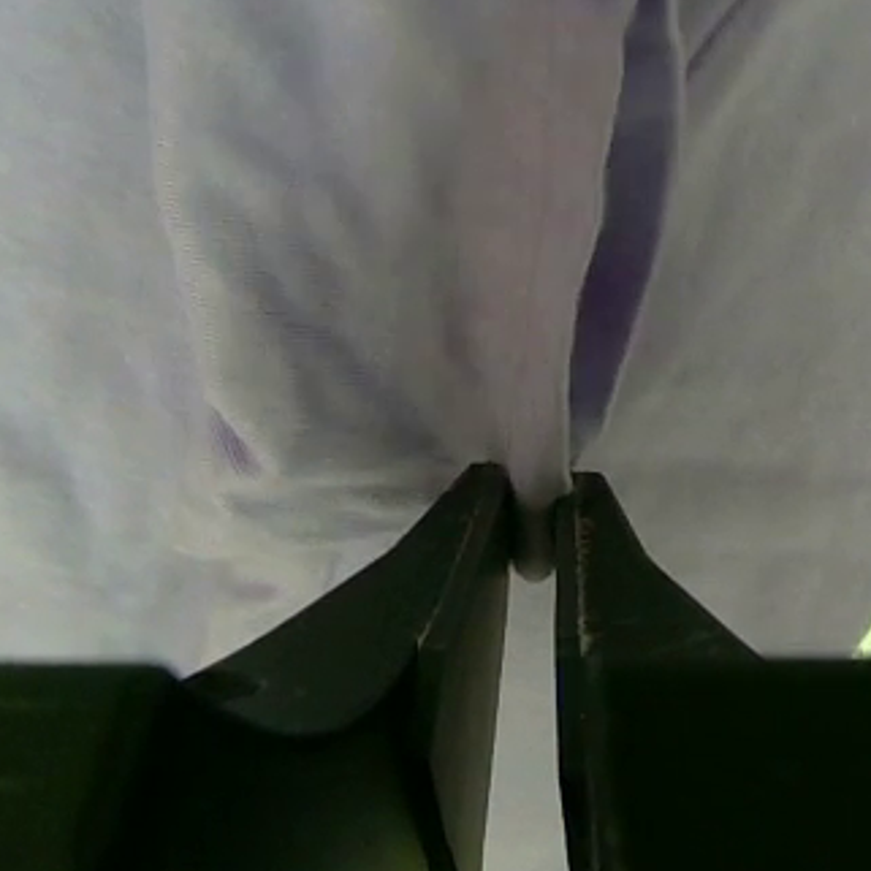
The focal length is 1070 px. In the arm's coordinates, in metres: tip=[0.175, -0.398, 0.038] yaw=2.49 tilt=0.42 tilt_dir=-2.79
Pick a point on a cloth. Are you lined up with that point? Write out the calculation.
Cloth: pixel (261, 120)
Where the gripper would land: (522, 462)
Gap right in the image ≈ -0.031 m
Gap up in the image ≈ 0.048 m
Image right, in the arm's axes = (cos(yaw), sin(yaw)) = (cos(2.49), sin(2.49)) = (-0.795, 0.606)
Image up, in the arm's axes = (-sin(yaw), cos(yaw)) = (-0.606, -0.795)
Move = gap right × image right + gap up × image up = -0.031 × (-0.795, 0.606) + 0.048 × (-0.606, -0.795) = (-0.004, -0.057) m
New position = tip + move = (0.175, -0.398) + (-0.004, -0.057) = (0.171, -0.455) m
Length of the move = √((-0.004)² + (-0.057)²) = 0.057 m
Lined up (within 0.02 m)? 0.057 ≥ 0.02, so no
